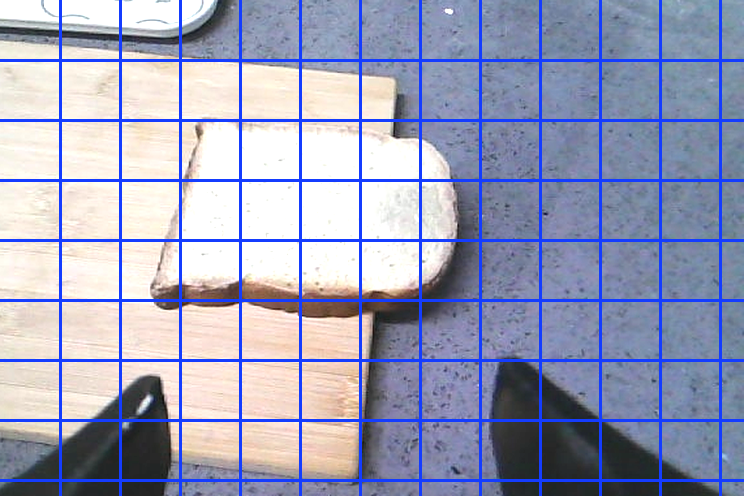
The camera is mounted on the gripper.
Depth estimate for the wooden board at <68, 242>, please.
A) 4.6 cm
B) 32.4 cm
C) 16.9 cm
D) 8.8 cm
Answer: B)
